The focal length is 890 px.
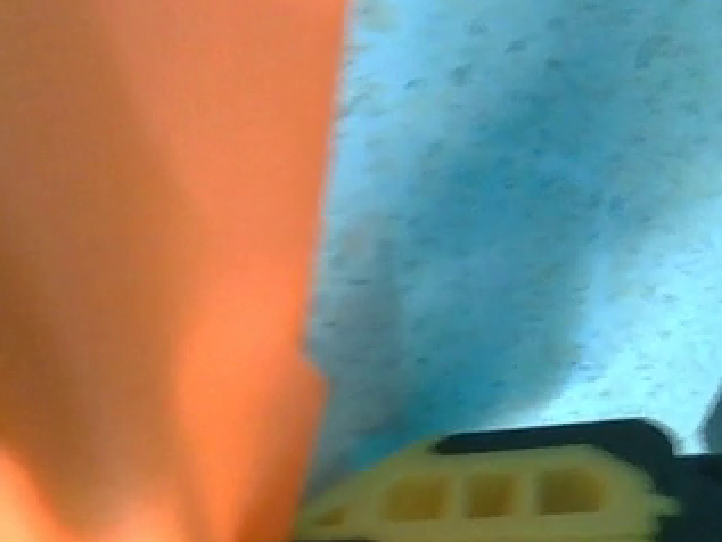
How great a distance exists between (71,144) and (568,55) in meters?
0.105

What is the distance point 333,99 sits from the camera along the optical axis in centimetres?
12.3

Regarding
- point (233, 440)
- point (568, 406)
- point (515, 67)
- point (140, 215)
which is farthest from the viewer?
point (568, 406)

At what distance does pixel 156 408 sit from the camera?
0.371ft

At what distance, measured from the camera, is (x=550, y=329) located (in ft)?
0.660

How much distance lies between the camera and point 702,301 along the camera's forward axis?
272 mm

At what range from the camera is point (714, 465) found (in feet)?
0.465

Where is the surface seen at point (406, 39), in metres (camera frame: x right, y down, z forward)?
(0.006, -0.033, 0.134)

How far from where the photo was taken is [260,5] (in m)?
0.108

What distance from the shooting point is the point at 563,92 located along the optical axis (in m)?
0.173

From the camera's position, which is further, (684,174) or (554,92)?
(684,174)

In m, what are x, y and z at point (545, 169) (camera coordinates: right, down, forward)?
(0.035, -0.019, 0.177)

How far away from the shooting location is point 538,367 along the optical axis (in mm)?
203

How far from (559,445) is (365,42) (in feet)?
0.230

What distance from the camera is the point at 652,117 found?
205 millimetres

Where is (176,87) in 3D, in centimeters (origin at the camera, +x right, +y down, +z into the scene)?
(-2.1, -2.1, 10.3)

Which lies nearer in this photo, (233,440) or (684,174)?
(233,440)

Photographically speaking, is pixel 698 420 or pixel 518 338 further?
pixel 698 420

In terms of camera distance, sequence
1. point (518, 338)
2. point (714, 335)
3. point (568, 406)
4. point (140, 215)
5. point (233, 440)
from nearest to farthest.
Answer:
point (140, 215) → point (233, 440) → point (518, 338) → point (568, 406) → point (714, 335)

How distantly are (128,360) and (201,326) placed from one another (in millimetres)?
12

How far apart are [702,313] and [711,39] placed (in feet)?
0.300
